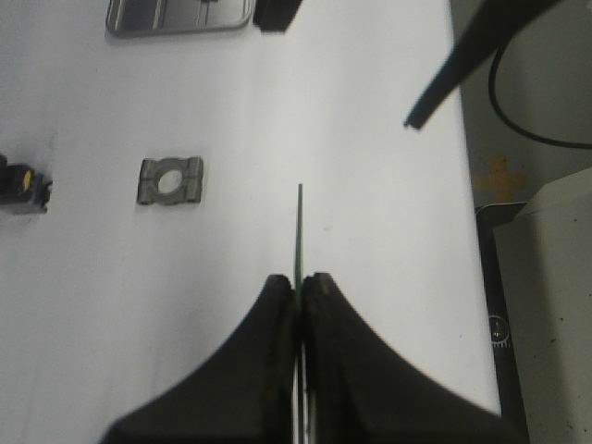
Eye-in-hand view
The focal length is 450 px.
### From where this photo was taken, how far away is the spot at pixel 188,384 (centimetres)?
roughly 6.7 cm

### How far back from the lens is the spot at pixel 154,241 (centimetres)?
roughly 37.2 cm

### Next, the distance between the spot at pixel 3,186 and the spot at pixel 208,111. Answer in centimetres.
roughly 17.2 cm

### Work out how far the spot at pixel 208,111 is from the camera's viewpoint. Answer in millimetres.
roughly 410 mm

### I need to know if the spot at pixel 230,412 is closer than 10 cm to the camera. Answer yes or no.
yes

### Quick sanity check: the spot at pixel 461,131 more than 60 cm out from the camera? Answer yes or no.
no

